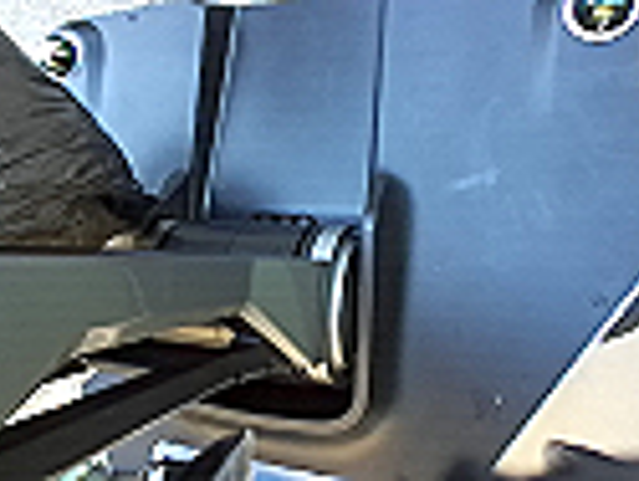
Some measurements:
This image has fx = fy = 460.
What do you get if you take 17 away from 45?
Twenty-eight.
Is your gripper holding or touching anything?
I can't tell for sure, because it isn't clear which parts in view belong to my gripper, and I don't see any object clearly held.
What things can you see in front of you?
I can see a large blue-grey panel with a recess, a grey-green arm-like part, a dark slanted bar, dark wrinkled material on the left and round fittings near the top.
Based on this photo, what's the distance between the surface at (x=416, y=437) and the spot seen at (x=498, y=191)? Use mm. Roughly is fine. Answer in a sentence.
The surface at (x=416, y=437) and the spot seen at (x=498, y=191) sit about 215 millimetres from each other.
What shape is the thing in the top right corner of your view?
It is round, with a light rim around a dark centre.
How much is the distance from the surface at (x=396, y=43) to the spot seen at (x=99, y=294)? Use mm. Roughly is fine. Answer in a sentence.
Measured in 3D, the distance from the surface at (x=396, y=43) to the spot seen at (x=99, y=294) is 346 millimetres.
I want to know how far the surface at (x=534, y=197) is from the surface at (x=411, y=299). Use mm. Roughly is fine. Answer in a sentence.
From the surface at (x=534, y=197) to the surface at (x=411, y=299) it is 129 millimetres.
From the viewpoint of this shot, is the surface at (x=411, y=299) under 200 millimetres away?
nope
